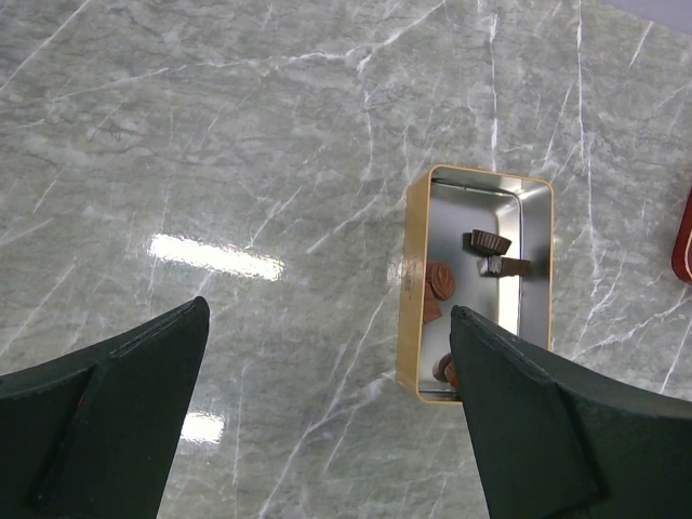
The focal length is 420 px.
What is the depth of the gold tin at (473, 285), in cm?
35.6
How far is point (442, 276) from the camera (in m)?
0.371
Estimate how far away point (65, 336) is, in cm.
32.5
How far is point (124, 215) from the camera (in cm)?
34.1
